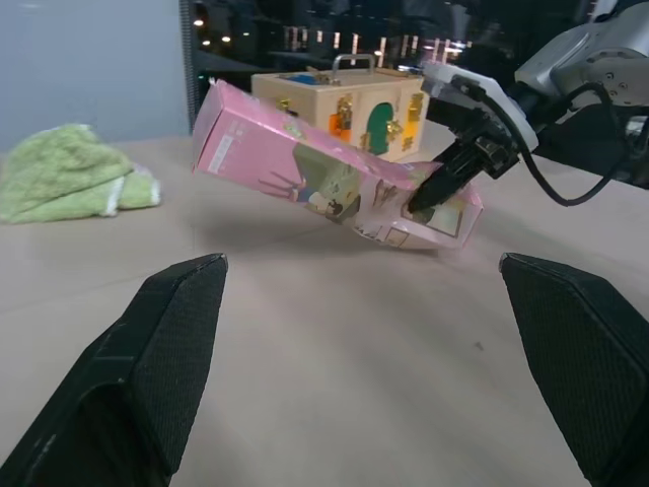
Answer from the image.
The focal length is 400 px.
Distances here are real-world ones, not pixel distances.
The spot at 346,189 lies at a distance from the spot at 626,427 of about 26.4 cm.
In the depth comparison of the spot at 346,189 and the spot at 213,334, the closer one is the spot at 213,334.
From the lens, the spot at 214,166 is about 27.2 cm away.
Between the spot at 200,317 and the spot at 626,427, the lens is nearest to the spot at 626,427.
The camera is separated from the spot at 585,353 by 6.9 cm.
